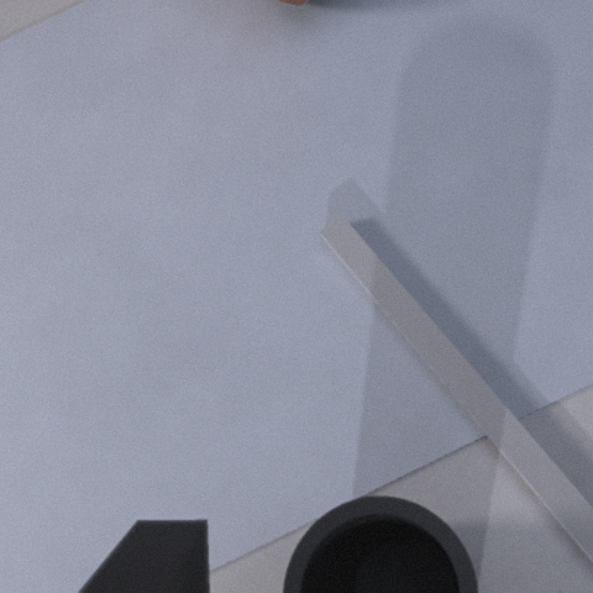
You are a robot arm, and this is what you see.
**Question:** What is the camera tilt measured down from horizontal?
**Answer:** roughly 67°

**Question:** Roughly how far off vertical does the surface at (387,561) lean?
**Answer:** roughly 90°

